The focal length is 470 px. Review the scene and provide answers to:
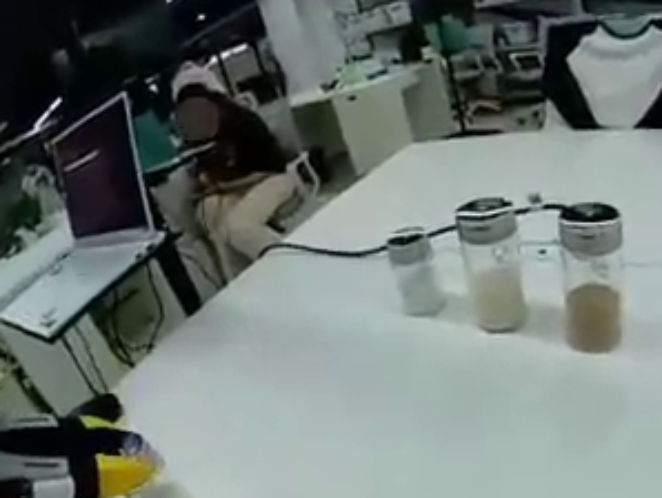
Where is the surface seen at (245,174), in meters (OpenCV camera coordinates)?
(-0.436, -0.384, 2.344)

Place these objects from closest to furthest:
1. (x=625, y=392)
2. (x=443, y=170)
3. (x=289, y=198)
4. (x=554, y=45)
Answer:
1. (x=625, y=392)
2. (x=443, y=170)
3. (x=554, y=45)
4. (x=289, y=198)

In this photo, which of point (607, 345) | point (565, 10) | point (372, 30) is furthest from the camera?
point (372, 30)

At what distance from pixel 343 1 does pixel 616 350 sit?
5.95 meters

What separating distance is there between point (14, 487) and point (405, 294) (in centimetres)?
41.8

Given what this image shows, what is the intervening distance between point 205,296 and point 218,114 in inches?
35.61

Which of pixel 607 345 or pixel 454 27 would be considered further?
pixel 454 27

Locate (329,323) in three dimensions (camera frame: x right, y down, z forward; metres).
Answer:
(-0.002, 0.089, 0.558)

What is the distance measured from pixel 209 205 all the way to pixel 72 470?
2043 mm

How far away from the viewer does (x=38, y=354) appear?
184.0cm

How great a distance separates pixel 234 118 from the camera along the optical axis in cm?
224.9

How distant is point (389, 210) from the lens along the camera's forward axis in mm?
836

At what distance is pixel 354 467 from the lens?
13.50 inches

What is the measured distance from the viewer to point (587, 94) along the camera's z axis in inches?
40.44

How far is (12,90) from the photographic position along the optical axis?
4051 millimetres

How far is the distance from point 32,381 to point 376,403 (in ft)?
7.01

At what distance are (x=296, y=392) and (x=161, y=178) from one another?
1956 mm

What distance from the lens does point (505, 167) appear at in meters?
0.86

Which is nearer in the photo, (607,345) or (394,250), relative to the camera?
(607,345)

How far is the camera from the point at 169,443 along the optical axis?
44.6cm

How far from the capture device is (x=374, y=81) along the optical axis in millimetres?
3585

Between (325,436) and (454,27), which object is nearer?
(325,436)

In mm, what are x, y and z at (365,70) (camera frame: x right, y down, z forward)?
(288, -1672, 4127)
